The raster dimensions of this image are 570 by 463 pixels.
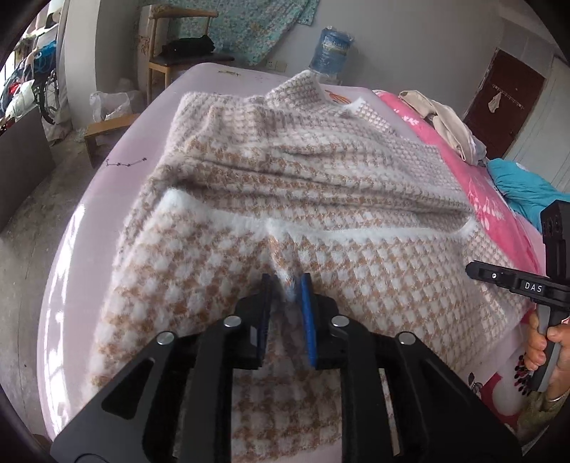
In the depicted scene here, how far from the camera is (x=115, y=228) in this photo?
138mm

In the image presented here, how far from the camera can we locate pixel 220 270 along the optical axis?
4.59 inches

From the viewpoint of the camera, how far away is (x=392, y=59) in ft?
4.531

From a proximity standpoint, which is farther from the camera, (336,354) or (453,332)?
(453,332)

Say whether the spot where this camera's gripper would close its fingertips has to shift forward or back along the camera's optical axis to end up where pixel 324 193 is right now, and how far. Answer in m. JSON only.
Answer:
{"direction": "forward", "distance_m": 0.051}

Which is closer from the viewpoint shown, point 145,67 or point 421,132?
point 421,132

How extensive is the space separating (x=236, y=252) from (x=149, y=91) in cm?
140.7

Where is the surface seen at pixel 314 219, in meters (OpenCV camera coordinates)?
(0.023, -0.007, 0.179)

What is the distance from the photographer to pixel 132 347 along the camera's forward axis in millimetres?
68

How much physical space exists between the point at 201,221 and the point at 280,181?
7.6 centimetres

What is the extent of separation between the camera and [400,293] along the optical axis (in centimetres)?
13.2

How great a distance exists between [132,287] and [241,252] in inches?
2.62

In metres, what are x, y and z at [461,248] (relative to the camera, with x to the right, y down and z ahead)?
(0.204, 0.024, 0.196)

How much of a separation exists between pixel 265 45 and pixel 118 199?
1726 millimetres

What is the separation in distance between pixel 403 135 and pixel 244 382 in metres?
0.523

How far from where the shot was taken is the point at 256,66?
138.3 centimetres

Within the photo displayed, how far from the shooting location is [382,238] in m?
0.156

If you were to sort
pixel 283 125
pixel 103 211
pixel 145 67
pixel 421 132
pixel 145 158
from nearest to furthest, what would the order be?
pixel 103 211
pixel 145 158
pixel 283 125
pixel 421 132
pixel 145 67

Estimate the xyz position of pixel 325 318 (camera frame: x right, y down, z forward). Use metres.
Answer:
(0.016, 0.036, 0.082)

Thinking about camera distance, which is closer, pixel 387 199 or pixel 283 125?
pixel 387 199

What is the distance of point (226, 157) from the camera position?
0.537 ft

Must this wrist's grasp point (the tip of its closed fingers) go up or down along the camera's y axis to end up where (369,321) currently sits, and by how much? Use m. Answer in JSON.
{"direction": "down", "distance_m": 0.023}

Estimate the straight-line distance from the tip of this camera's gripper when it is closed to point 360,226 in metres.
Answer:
0.092

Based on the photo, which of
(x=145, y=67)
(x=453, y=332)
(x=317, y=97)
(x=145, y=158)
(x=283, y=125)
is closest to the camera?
(x=453, y=332)

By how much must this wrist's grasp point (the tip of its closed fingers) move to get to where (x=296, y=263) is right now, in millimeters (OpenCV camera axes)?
(7, -13, 1)

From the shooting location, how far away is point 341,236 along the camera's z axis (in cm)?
15.2

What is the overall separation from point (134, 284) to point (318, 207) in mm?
150
